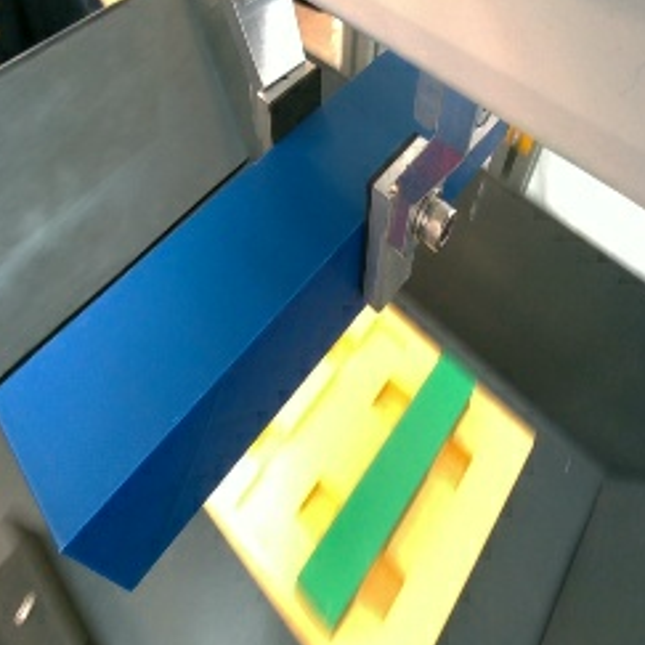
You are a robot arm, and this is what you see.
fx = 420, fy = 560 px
Prompt: The board at <487, 518> is how far from the camera, in centimetres?
Response: around 34.8 cm

Prompt: Quick one: the green bar at <394, 481> nearer the lens than the point at <49, 492>? Reply YES or NO.
Response: NO

Prompt: Am I right that the point at <476, 298> is closer to the camera than the point at <128, 579>, or not? Reply YES or NO.
Response: NO

Prompt: For the point at <526, 338> and the point at <187, 189>, whose distance to the camera is larger?
Response: the point at <187, 189>

Prompt: Depth ordering question: the point at <173, 213> in front of the point at <423, 343> relative to the camera? Reply YES or NO.
Response: NO

